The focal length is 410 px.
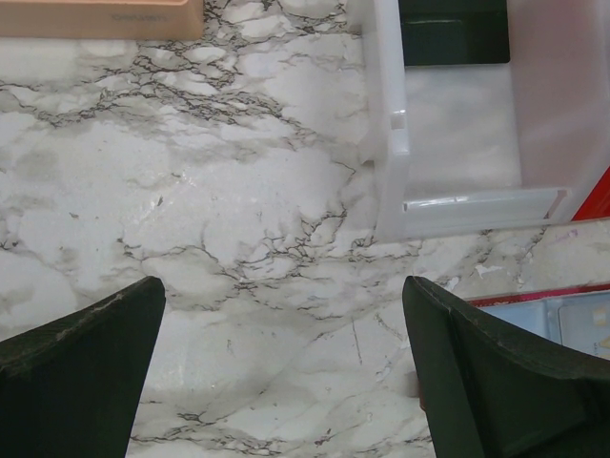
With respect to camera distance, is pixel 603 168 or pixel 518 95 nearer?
pixel 603 168

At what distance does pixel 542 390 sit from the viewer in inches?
2.58

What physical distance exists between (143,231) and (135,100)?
85mm

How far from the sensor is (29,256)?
0.26m

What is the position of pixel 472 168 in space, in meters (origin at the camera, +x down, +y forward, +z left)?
(-0.040, 0.275, -0.112)

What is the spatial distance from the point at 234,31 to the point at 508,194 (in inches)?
7.80

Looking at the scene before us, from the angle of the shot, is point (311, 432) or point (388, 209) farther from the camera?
point (311, 432)

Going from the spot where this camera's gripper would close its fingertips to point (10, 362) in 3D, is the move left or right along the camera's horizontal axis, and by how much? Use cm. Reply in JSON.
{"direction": "left", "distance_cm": 4.6}

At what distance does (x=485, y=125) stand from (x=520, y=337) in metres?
0.22

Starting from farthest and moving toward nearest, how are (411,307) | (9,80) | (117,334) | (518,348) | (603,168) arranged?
(9,80)
(603,168)
(411,307)
(117,334)
(518,348)

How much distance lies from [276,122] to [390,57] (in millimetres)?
96

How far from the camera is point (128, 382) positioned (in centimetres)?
11.7

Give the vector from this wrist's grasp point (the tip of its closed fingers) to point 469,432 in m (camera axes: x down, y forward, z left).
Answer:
(0.026, -0.056, -0.045)

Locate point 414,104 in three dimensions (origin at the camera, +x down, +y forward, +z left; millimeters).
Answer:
(-82, 274, -72)

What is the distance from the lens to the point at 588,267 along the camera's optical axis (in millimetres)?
281

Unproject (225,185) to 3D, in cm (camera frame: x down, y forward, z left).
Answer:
(-2.8, 26.9, 5.2)

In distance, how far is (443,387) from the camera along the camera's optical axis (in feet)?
0.36

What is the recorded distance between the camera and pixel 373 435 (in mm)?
271

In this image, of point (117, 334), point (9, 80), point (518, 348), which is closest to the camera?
point (518, 348)

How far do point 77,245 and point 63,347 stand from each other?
20.3cm

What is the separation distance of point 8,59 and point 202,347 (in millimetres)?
223

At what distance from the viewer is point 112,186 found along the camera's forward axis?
265 mm

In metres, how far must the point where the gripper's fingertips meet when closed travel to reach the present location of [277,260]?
0.12

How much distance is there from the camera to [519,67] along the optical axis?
271 millimetres

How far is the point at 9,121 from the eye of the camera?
0.26 meters

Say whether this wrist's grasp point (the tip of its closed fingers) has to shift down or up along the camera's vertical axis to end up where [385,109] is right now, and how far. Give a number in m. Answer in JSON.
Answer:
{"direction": "up", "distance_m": 0.078}

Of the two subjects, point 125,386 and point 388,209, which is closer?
point 125,386
